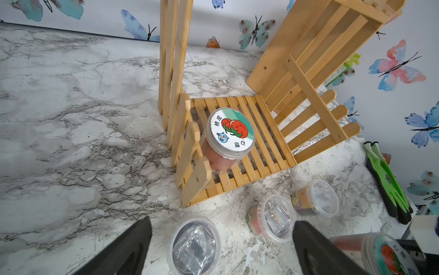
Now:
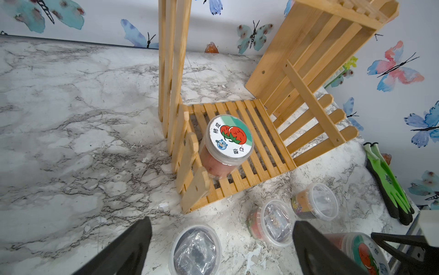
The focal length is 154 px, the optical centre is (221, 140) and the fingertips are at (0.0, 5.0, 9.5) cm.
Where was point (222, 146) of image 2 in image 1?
[223, 139]
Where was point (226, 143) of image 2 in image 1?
[227, 136]
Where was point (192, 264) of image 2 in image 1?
[191, 258]
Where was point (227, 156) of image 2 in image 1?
[228, 149]
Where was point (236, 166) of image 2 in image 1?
[237, 161]
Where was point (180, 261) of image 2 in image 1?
[179, 254]
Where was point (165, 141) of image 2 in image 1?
[164, 135]
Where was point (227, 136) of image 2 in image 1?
[228, 130]
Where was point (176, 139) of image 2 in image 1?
[176, 132]
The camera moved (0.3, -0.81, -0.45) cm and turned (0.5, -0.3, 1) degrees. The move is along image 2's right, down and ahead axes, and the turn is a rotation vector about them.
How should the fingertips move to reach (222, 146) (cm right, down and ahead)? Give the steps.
Match in image 1: (223, 139)
Lens distortion: small
Without the rotation = (223, 139) rotated by (-0.5, 0.3, -1) degrees = (224, 140)
Parallax in y = 140 - 146 = -6 px, too small to triangulate
Depth by eye ≈ 23.2 cm
Right of the camera = (x - centre x) · depth / focal length = (222 - 221) · 23.2 / 154 = 0.2 cm
Down from the camera = (y - centre y) · depth / focal length = (146 - 140) · 23.2 / 154 = 0.9 cm
From the fingertips = (right, down, depth) - fingertips = (0.2, 0.9, 23.2) - (0.0, 5.0, 9.5) = (0.2, -4.1, 13.7) cm
Is that point where the fingertips would close? no
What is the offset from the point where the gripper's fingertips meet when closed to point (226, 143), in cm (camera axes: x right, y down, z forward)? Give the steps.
Match in image 1: (227, 136)
Lens distortion: small
Without the rotation = (227, 136) rotated by (-0.5, 0.3, -1) degrees = (228, 137)
Parallax in y = 137 - 143 = -6 px, too small to triangulate
Depth by eye ≈ 23.7 cm
Right of the camera = (x - centre x) · depth / focal length = (226 - 221) · 23.7 / 154 = 0.8 cm
Down from the camera = (y - centre y) · depth / focal length = (143 - 140) · 23.7 / 154 = 0.5 cm
From the fingertips = (right, down, depth) - fingertips = (0.8, 0.5, 23.7) - (0.0, 5.0, 9.5) = (0.8, -4.5, 14.2) cm
Is that point where the fingertips would close? no
